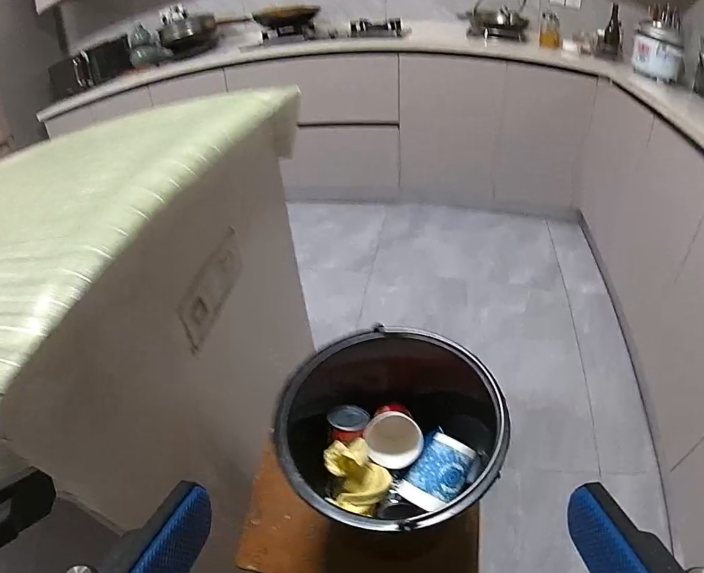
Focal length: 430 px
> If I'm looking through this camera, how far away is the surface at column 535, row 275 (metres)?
1.574 metres
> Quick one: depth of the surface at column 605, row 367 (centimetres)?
120.5 centimetres
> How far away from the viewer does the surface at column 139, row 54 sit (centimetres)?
196.0 centimetres
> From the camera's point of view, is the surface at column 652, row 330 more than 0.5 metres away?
yes
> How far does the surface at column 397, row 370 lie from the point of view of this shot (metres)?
0.514 metres
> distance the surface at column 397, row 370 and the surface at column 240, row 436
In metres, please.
0.329 metres
